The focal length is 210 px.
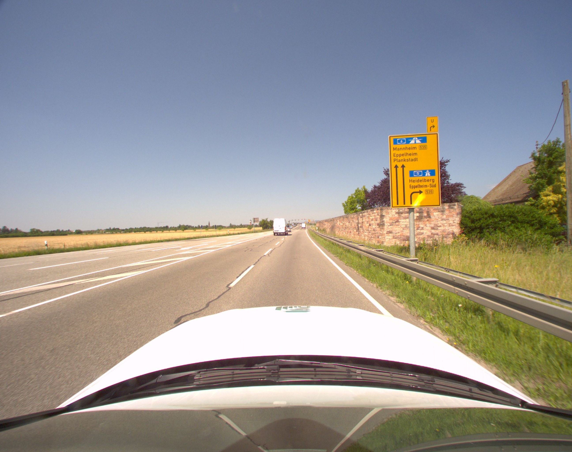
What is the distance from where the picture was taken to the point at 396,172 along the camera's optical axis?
338 inches

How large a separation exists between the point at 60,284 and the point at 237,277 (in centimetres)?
471

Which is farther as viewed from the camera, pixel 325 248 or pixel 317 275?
pixel 325 248

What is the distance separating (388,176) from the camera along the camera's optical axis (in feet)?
28.5

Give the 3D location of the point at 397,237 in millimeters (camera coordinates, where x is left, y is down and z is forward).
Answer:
(-6215, 706, 12338)

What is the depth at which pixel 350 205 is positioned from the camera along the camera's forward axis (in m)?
21.6

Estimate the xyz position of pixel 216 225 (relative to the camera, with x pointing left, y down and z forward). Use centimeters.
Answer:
(1742, 25, 5067)

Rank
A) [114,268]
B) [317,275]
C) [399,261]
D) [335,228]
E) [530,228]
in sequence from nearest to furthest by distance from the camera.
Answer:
[399,261] < [317,275] < [114,268] < [530,228] < [335,228]

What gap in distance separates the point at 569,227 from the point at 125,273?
724 inches

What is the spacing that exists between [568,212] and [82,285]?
18.7 m

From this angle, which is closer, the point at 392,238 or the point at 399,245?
the point at 399,245

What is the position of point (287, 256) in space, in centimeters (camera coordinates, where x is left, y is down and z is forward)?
(11, 155, 1060)

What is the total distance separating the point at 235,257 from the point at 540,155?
2138 centimetres

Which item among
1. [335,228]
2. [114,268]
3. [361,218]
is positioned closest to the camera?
[114,268]

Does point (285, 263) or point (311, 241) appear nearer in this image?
point (285, 263)

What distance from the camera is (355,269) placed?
7.48m

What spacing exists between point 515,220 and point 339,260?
9.19 metres

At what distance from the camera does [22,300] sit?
14.8ft

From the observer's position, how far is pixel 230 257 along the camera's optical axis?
1045 cm

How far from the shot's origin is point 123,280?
6.18 metres

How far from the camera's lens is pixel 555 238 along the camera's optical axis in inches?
399

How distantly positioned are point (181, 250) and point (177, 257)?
3654 millimetres

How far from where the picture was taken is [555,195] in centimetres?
1051
